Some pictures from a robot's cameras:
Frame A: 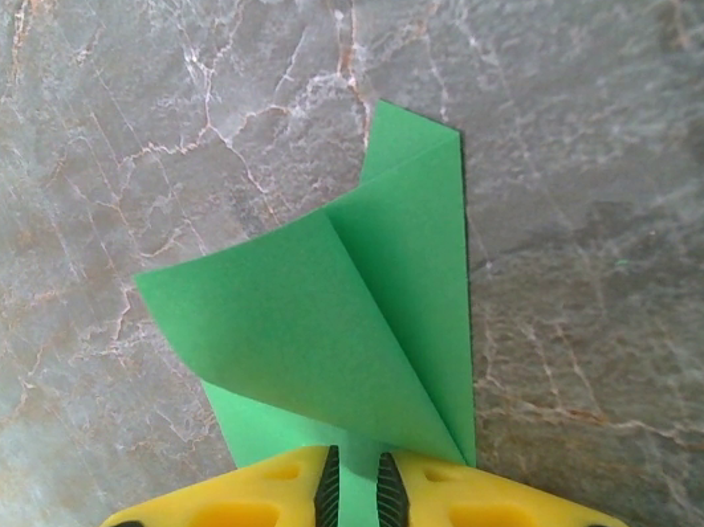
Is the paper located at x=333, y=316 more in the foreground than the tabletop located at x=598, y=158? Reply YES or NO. NO
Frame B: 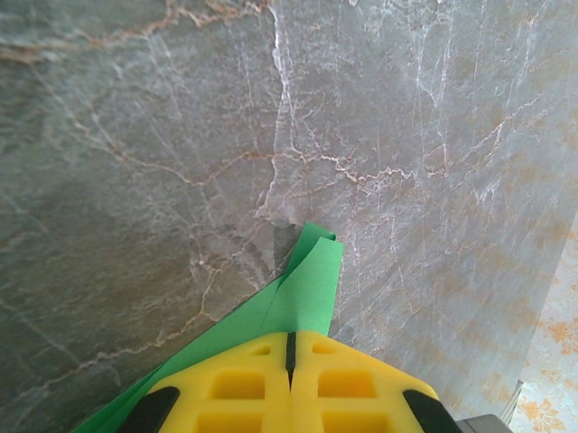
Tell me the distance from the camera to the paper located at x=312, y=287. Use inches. 3.6
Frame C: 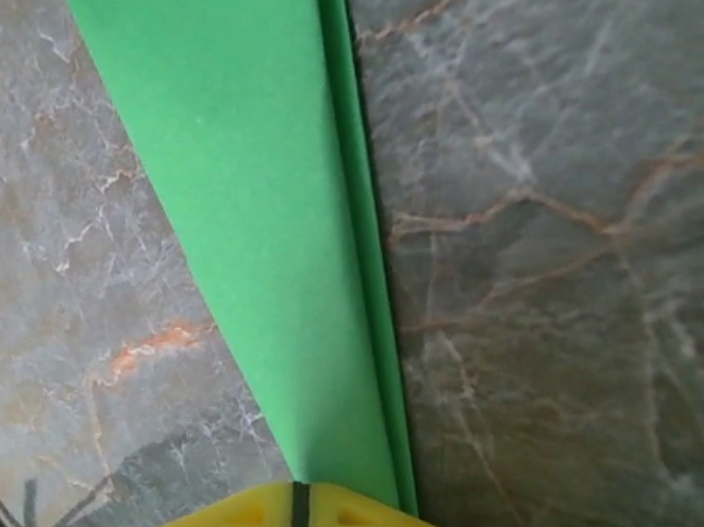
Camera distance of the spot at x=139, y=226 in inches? 4.7
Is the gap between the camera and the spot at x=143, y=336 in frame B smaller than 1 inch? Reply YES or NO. NO
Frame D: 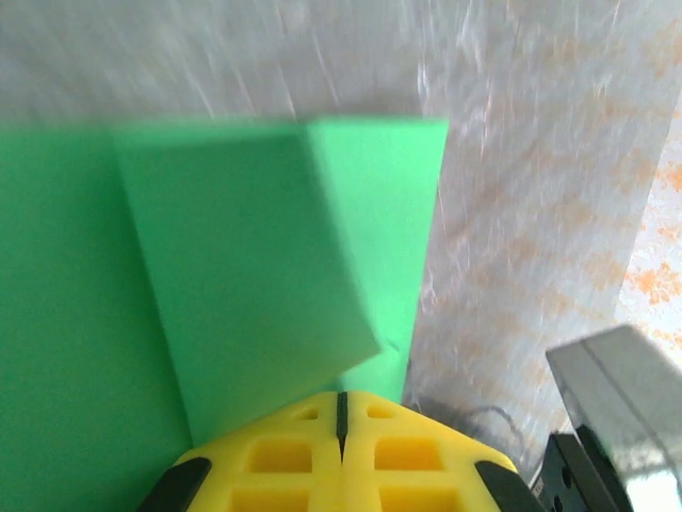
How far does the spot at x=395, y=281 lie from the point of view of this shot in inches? 3.8
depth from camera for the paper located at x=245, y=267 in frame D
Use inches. 2.6
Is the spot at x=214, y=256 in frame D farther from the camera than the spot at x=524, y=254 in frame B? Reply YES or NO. NO
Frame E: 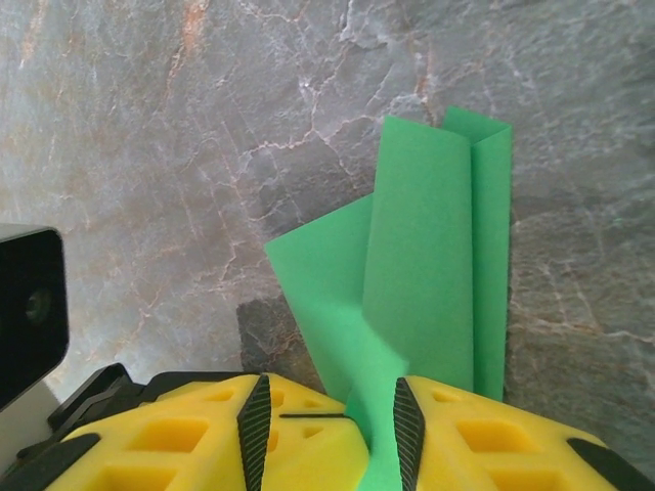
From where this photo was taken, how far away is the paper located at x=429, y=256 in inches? 3.4
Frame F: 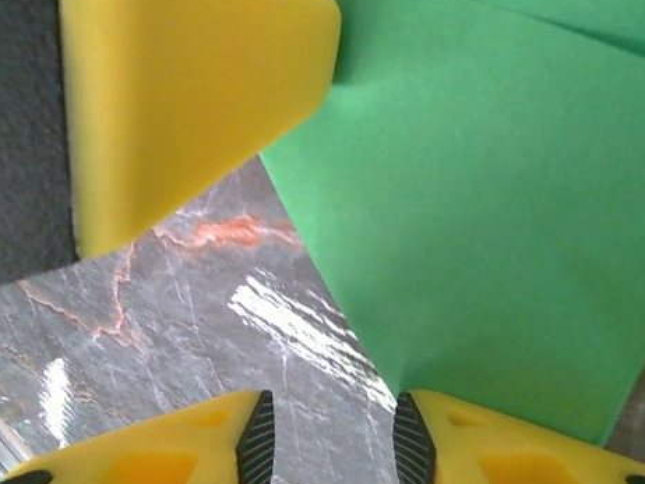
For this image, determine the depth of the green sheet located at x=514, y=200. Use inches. 2.6
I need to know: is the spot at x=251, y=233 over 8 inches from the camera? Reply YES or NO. NO
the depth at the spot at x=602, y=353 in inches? 2.7
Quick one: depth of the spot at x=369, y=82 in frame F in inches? 2.9
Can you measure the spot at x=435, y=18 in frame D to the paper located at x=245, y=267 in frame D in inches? 2.5
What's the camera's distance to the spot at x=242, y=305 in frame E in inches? 5.9
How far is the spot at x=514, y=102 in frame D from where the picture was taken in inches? 5.0
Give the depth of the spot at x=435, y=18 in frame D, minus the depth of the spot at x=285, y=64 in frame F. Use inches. 0.9
